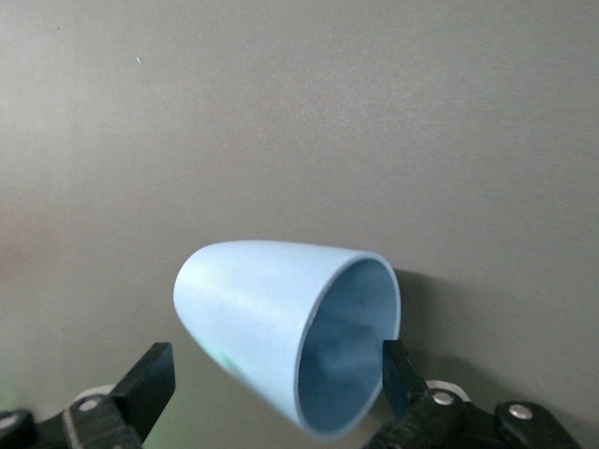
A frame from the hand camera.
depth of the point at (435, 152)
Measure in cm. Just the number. 17.0
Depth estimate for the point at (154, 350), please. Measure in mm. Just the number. 141
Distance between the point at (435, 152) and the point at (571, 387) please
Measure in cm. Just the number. 11.1
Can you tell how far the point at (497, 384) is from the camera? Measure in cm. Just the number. 15.6
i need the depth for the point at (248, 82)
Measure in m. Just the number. 0.242
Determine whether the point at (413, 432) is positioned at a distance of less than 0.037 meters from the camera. no
